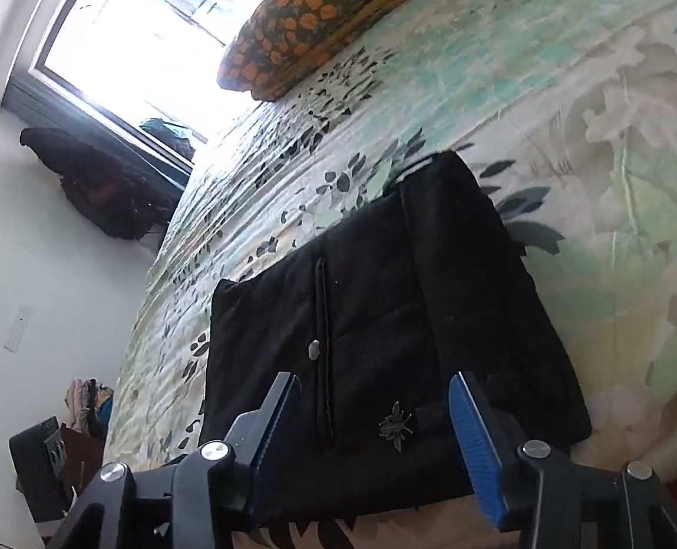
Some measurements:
distance camera to the point at (398, 223)	0.21 m.
depth at the point at (111, 472)	0.07 m.
farther target (the point at (131, 299), the point at (240, 240))	The point at (131, 299).
farther target (the point at (332, 116), the point at (496, 113))	The point at (332, 116).
the point at (539, 72) depth	0.28 m.
